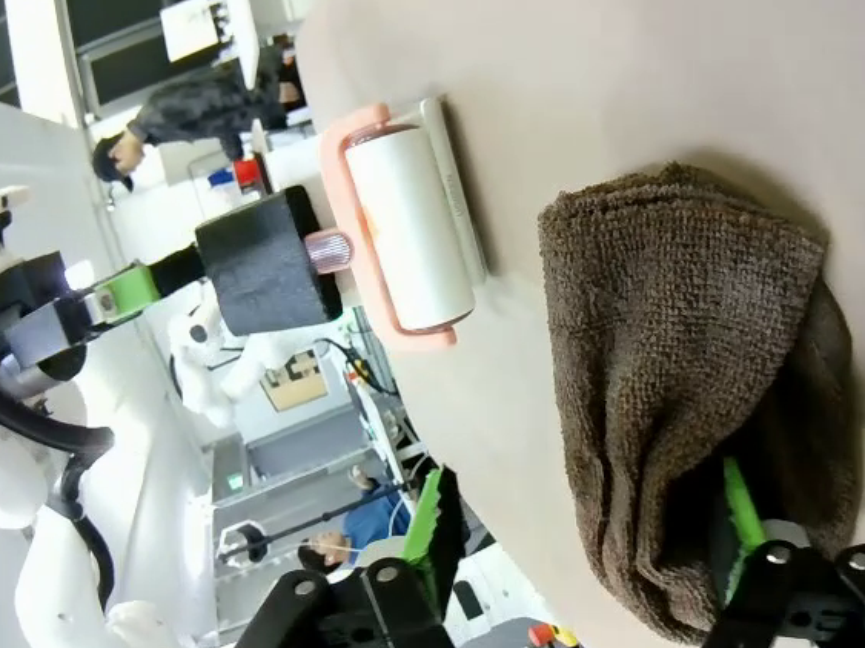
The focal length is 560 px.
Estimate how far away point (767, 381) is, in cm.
11.8
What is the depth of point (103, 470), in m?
3.055
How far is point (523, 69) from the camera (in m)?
0.203
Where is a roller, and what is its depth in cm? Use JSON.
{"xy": [404, 237], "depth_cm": 27.4}
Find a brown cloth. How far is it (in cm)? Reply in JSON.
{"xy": [701, 337], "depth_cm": 12.4}
